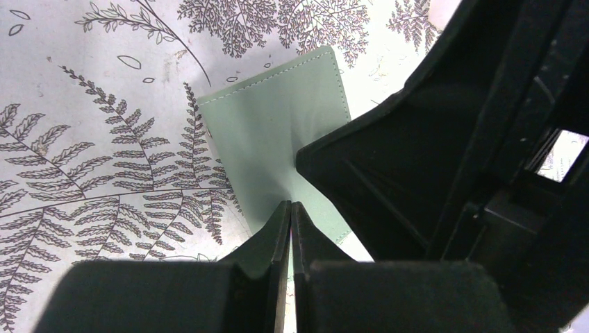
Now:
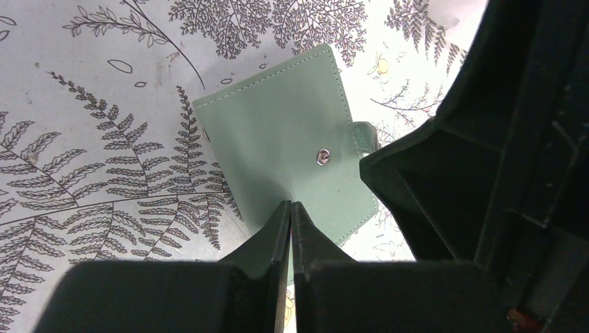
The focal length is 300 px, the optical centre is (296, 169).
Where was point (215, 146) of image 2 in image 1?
[217, 143]
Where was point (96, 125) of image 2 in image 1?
[104, 119]
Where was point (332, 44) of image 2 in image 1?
[335, 46]
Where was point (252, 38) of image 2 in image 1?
[258, 38]
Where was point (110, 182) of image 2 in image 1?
[116, 175]
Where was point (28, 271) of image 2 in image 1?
[35, 261]
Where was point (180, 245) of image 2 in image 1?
[184, 239]
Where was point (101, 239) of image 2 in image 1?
[107, 231]
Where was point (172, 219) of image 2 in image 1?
[176, 213]
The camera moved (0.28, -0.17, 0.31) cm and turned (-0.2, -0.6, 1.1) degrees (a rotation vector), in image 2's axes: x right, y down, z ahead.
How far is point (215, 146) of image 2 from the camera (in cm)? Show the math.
Same point in image 1: (217, 143)
Lens distortion: small
Corrected for the turn = (217, 143) rotated by (0.2, 0.6, -1.1) degrees = (220, 144)
Parallax in x = 220 - 215 = 5 px, too small to triangulate
Depth ≈ 12.9 cm
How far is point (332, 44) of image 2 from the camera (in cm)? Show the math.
Same point in image 1: (335, 46)
Lens distortion: small
Corrected for the turn = (335, 46) rotated by (0.2, 0.6, -1.1) degrees = (336, 44)
Parallax in x = 336 - 332 = 4 px, too small to triangulate
Depth ≈ 17.4 cm
